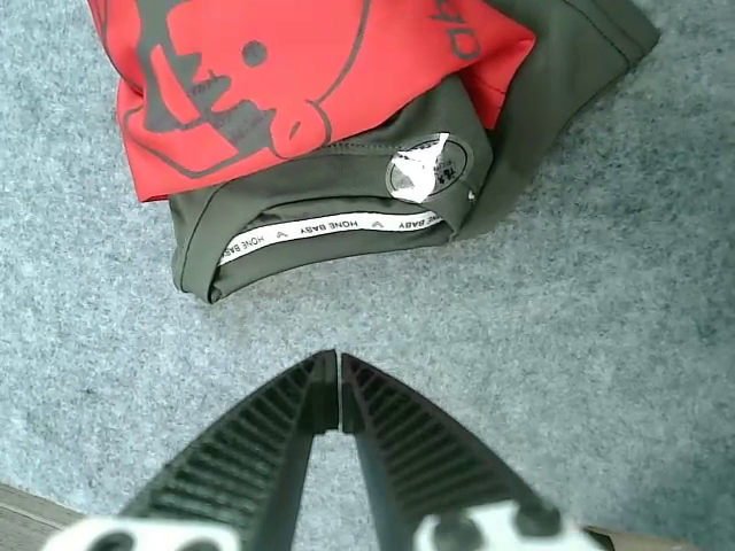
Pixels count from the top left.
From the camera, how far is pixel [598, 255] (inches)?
9.4 inches
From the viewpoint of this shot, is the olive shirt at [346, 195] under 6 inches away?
no
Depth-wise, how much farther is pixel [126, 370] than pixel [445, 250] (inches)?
1.6 inches
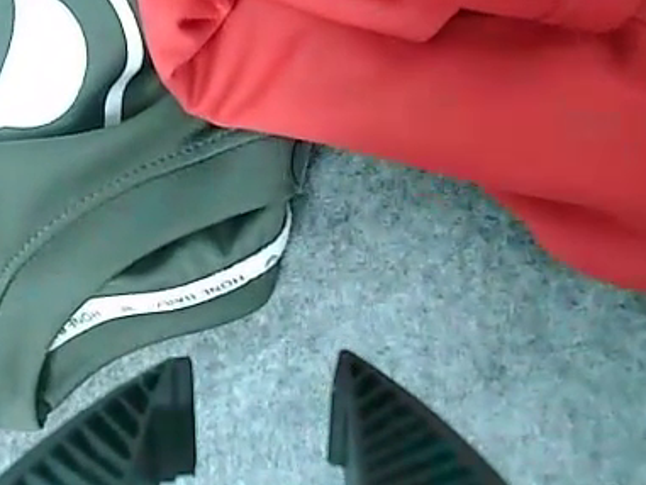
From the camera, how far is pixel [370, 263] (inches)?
9.2 inches
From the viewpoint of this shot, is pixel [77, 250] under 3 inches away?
no
